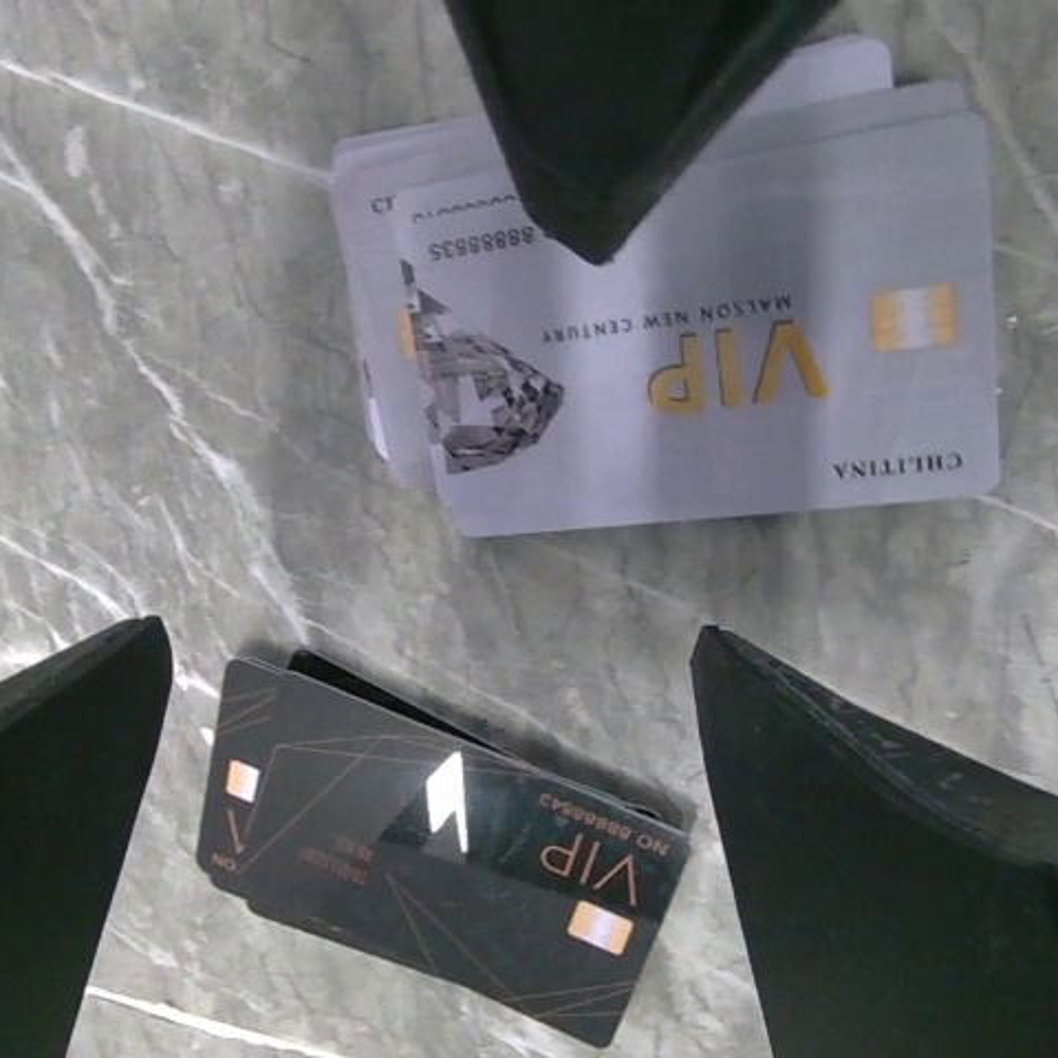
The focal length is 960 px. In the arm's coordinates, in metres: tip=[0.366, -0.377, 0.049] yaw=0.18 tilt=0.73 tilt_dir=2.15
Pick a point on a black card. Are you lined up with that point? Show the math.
Black card: pixel (389, 836)
Going straight down, the gripper lands at: (490, 592)
Error right in the image: about -0.020 m
Error up in the image: about -0.052 m
Image right, in the arm's axes = (cos(yaw), sin(yaw)) = (cos(0.18), sin(0.18)) = (0.984, 0.179)
Image up, in the arm's axes = (-sin(yaw), cos(yaw)) = (-0.179, 0.984)
Move = error right * image right + error up * image up = -0.020 * (0.984, 0.179) + (-0.052) * (-0.179, 0.984) = (-0.010, -0.055) m
New position = tip + move = (0.366, -0.377) + (-0.010, -0.055) = (0.356, -0.432) m
Length of the move = sqrt((-0.010)^2 + (-0.055)^2) = 0.056 m
Lined up (within 0.02 m)? 0.056 >= 0.02, so no
